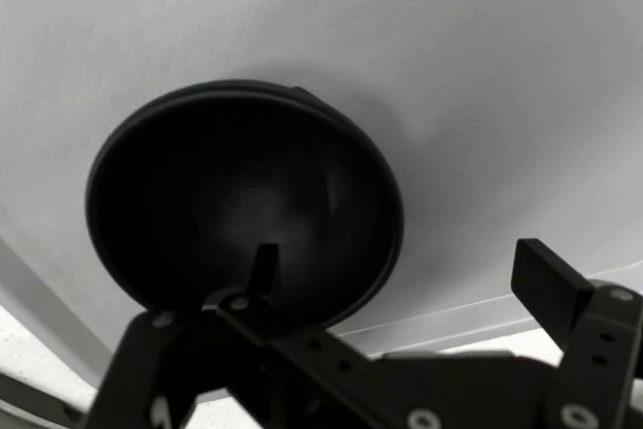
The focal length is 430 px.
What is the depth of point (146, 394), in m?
0.08
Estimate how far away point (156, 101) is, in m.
0.14
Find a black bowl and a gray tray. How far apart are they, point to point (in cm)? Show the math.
Black bowl: at (238, 179), depth ≈ 19.0 cm
Gray tray: at (516, 99), depth ≈ 20.5 cm
Offset across the image ≈ 13.4 cm
Depth offset = 20.5 - 19.0 = 1.5 cm
Distance = √(offset across the image² + depth offset²) = √(13.4² + 1.5²) = 13.5 cm
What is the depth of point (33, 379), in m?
0.33
